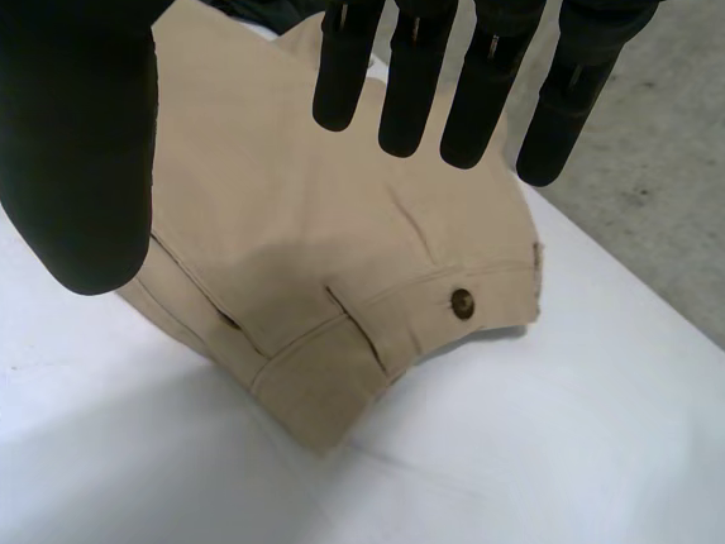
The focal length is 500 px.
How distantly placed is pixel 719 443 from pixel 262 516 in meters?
0.37

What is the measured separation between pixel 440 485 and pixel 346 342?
3.04 inches

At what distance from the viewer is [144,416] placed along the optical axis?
17.8 centimetres

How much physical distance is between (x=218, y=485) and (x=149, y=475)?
2.3 cm

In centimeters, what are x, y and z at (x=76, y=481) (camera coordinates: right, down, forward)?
(-9.0, 6.6, 15.4)

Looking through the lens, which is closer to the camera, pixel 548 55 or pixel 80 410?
pixel 80 410

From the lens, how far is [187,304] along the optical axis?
0.22m

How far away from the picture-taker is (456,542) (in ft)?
0.67

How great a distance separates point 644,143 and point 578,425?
40.3 centimetres

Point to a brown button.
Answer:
(459, 300)

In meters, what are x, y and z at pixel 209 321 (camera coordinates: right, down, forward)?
(-0.069, 0.022, 0.223)

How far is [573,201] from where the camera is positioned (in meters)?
0.63

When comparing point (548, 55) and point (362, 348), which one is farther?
point (548, 55)

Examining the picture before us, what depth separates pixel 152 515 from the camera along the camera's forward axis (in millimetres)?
157

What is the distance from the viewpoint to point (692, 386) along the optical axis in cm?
44.1

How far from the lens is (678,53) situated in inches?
21.05

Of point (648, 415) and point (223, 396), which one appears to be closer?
point (223, 396)

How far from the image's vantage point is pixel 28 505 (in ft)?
0.47
